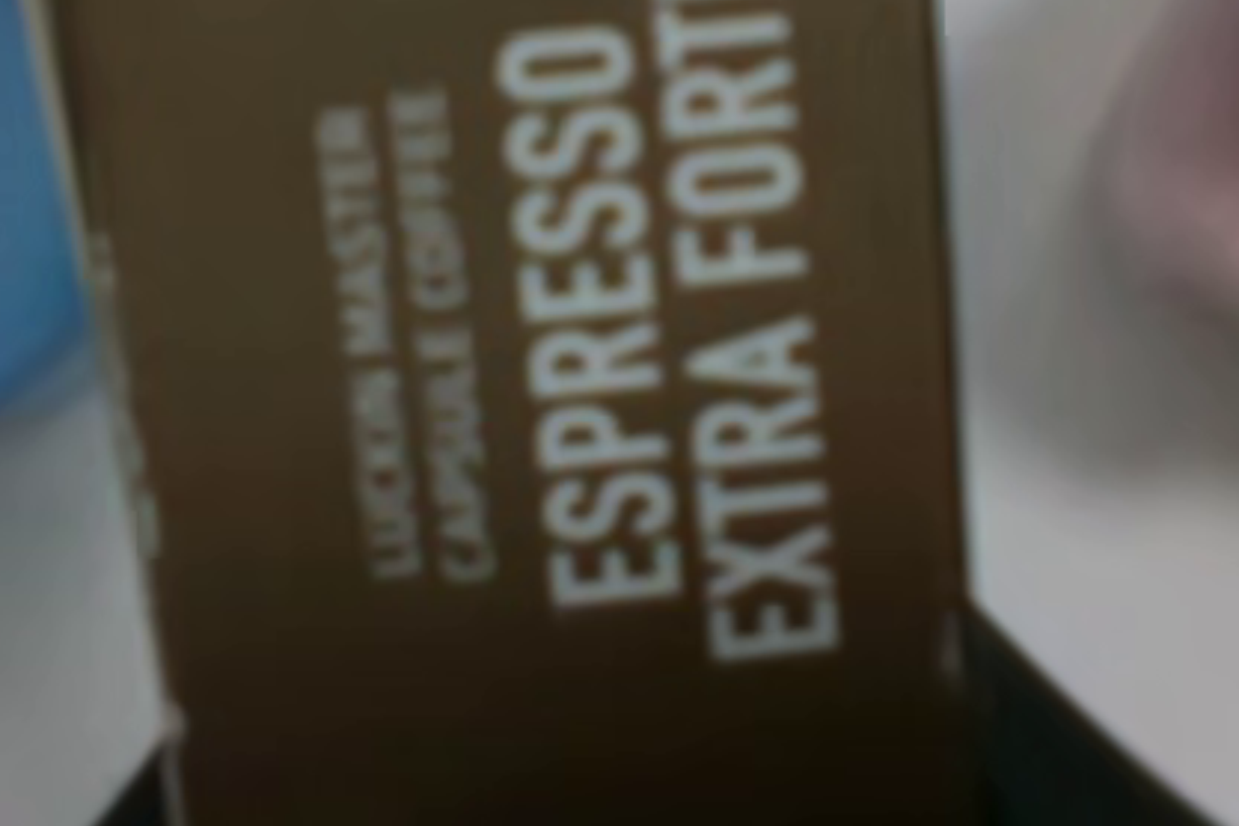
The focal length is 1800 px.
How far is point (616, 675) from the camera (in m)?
0.08
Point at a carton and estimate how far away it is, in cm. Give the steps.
Position in the image: (509, 328)
Opposite edges: (105, 356), (953, 305)
Size in pixels = sqrt((953 - 105)**2 + (356 - 305)**2) = 850 px
True size ~ 3.5 cm
Depth = focal length * true size / size in pixels = 1800 * 3.5 / 850 = 7.4 cm
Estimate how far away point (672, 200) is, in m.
0.07
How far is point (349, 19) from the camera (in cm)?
7.2
